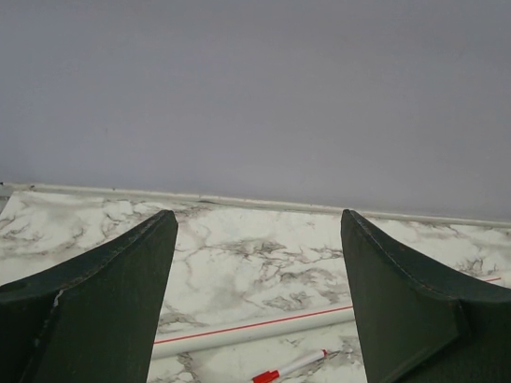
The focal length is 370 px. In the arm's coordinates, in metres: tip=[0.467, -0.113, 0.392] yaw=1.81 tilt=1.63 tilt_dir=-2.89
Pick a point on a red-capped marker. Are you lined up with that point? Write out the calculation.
Red-capped marker: pixel (268, 375)
Where the gripper would land if lowered vertically: below the picture
Offset right in the picture ~ 0.064 m
Offset up in the picture ~ 0.038 m
Picture right, in the arm's axes = (cos(yaw), sin(yaw)) = (cos(1.81), sin(1.81)) = (-0.237, 0.972)
Picture up, in the arm's axes = (-sin(yaw), cos(yaw)) = (-0.972, -0.237)
Move = offset right * picture right + offset up * picture up = 0.064 * (-0.237, 0.972) + 0.038 * (-0.972, -0.237) = (-0.052, 0.053) m
Goal = tip + move = (0.467, -0.113) + (-0.052, 0.053) = (0.415, -0.060) m
Length of the move = sqrt((-0.052)**2 + 0.053**2) = 0.074 m
Lined up (within 0.02 m)? 0.074 >= 0.02, so no
